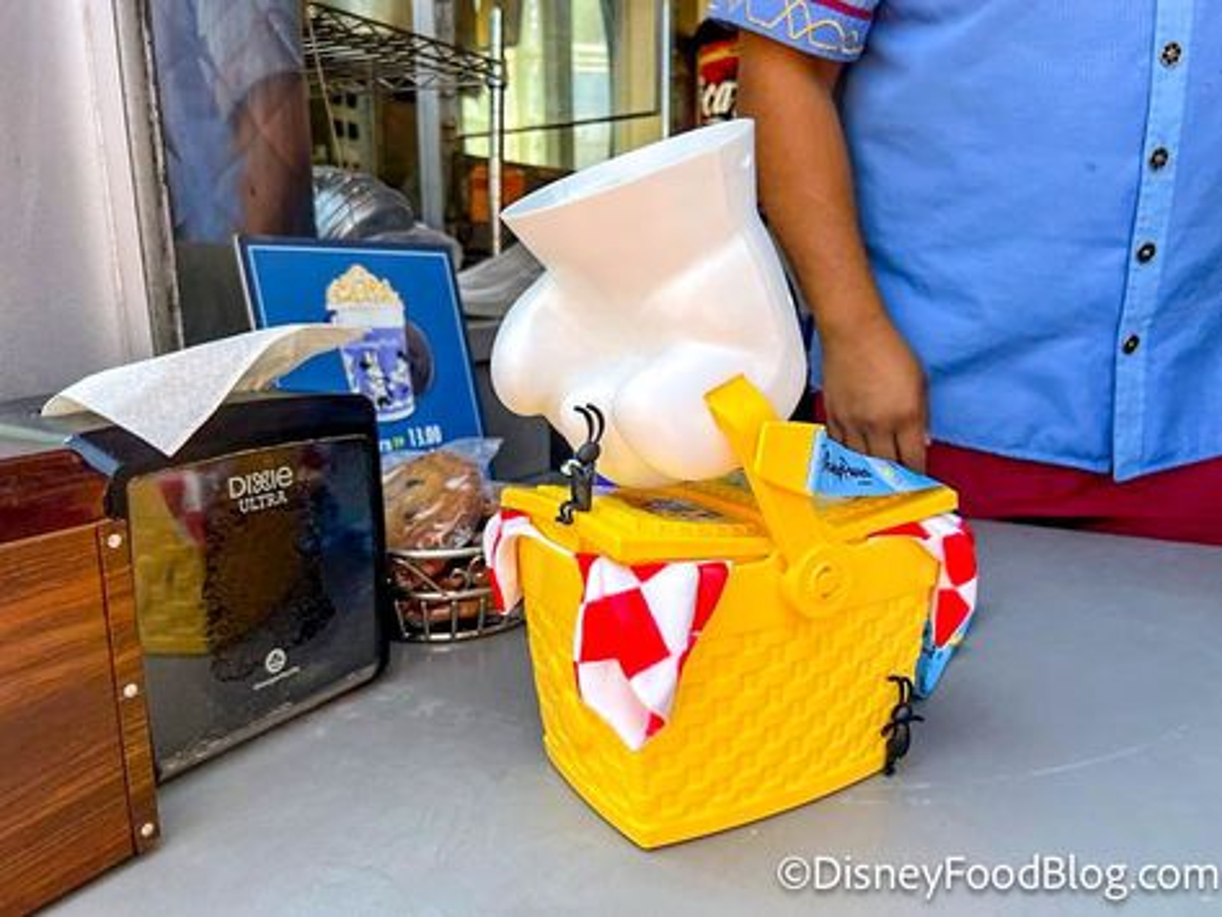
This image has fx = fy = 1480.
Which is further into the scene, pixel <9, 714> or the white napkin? The white napkin.
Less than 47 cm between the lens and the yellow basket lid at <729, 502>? No.
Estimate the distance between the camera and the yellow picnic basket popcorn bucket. 69.6 cm.
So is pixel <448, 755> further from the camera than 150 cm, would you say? No.
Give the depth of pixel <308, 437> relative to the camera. 80.1 cm.
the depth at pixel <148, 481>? 71.4 cm.
